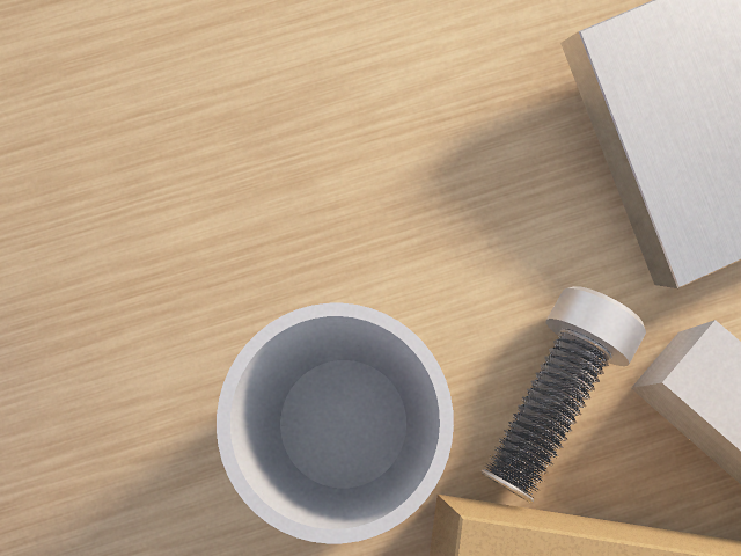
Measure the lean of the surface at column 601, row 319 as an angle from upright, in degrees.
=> 82
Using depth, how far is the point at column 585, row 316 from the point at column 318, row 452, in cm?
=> 10.2
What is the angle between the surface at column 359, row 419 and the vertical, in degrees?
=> 90
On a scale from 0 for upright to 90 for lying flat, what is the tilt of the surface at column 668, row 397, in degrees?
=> 0
